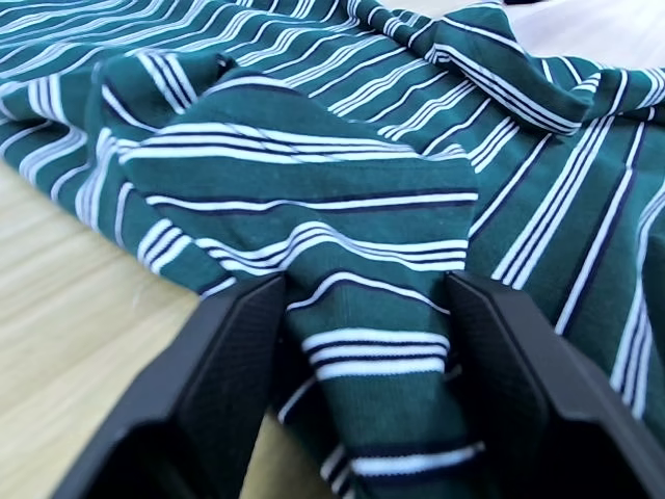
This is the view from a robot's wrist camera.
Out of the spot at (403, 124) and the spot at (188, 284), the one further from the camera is the spot at (403, 124).
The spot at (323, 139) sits 0.118 m from the camera.
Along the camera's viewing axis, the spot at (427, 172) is 0.121 m out.
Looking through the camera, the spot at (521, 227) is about 0.120 m away.
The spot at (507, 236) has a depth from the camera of 0.118 m.
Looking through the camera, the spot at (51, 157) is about 0.126 m away.
